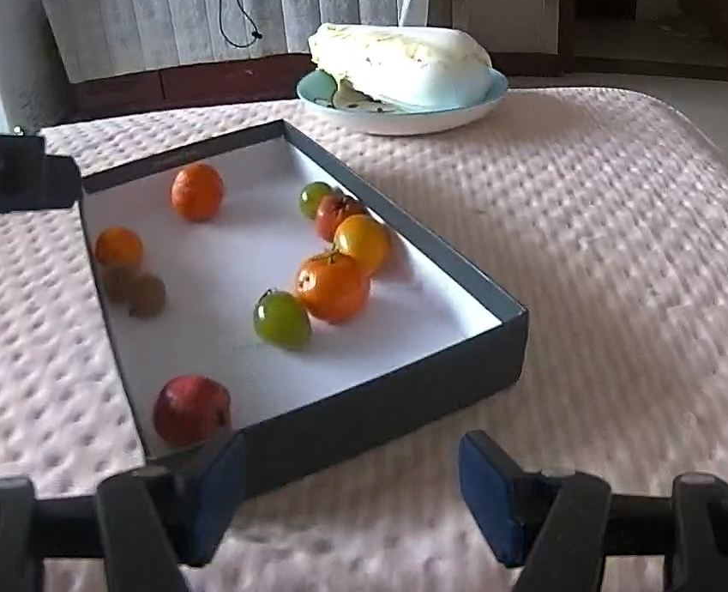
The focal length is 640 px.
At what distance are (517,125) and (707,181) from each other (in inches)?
7.38

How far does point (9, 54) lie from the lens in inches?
66.59

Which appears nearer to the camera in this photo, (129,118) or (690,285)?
(690,285)

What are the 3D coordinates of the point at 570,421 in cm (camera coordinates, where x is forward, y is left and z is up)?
(27.5, -9.4, -5.7)

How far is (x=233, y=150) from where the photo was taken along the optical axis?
488mm

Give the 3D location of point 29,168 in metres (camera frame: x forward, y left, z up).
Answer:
(0.139, 0.082, 0.031)

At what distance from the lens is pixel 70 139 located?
627 millimetres

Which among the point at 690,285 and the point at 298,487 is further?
the point at 690,285

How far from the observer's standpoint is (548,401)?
28.8 cm

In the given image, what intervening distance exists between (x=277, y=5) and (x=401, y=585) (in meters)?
1.825

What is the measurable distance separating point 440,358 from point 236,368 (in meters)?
0.113

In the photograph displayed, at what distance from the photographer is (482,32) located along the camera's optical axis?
2.129 m

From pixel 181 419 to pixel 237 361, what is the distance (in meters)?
0.070

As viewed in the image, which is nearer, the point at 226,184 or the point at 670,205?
the point at 670,205

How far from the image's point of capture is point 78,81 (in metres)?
1.898

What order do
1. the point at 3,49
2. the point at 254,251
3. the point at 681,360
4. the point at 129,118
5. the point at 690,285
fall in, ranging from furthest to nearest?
the point at 3,49, the point at 129,118, the point at 254,251, the point at 690,285, the point at 681,360

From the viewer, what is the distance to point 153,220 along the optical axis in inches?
17.96

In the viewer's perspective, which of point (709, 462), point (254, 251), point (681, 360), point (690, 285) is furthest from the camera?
point (254, 251)

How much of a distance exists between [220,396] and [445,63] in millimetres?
383

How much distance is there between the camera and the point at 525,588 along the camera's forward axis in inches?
2.52

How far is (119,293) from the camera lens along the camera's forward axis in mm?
373

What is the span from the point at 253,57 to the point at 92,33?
54.8 cm

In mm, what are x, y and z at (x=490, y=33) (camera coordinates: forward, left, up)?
(2130, -457, 944)
